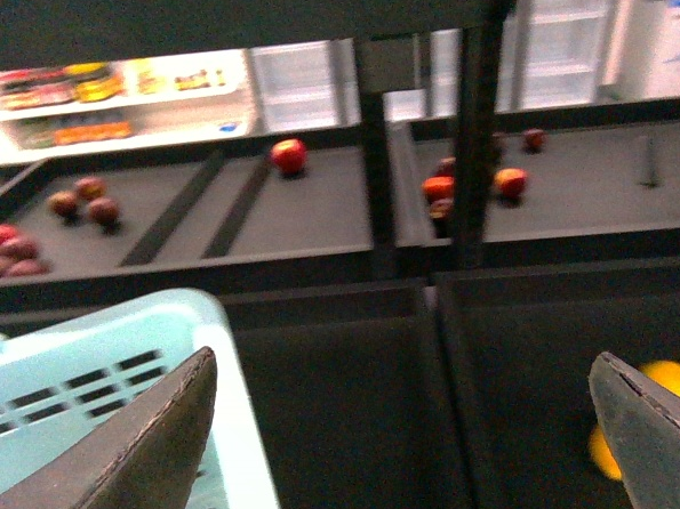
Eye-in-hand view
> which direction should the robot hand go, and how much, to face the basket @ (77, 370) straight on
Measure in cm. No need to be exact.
left: 19 cm and down: 13 cm
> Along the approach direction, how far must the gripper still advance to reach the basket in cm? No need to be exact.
14 cm
